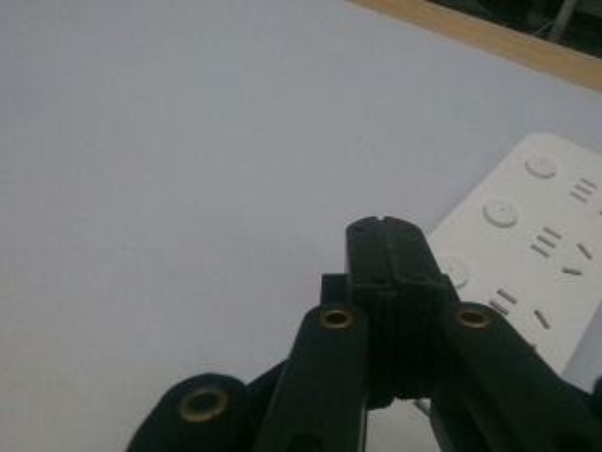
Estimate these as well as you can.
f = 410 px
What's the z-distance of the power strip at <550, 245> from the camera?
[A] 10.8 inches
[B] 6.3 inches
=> [B]
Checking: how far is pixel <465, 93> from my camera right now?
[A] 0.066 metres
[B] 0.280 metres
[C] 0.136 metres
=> [B]
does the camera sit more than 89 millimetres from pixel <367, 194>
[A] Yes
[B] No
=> [A]
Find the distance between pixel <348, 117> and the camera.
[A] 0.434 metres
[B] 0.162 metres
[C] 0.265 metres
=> [C]
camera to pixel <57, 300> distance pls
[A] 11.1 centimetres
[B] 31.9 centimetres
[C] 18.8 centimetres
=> [C]
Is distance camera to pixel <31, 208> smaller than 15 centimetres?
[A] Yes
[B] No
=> [B]
